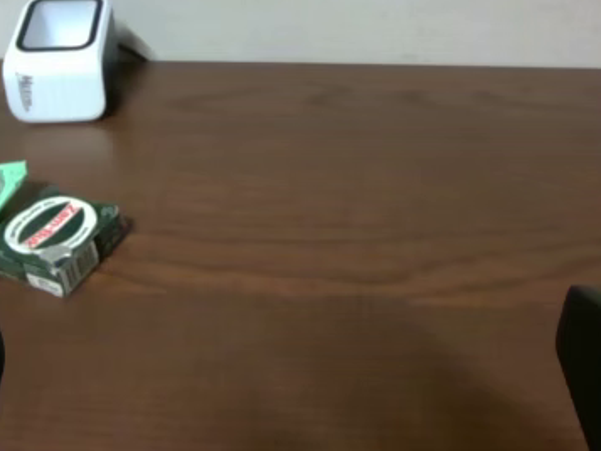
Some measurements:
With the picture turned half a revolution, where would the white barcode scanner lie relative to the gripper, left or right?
Right
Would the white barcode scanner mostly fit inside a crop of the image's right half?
No
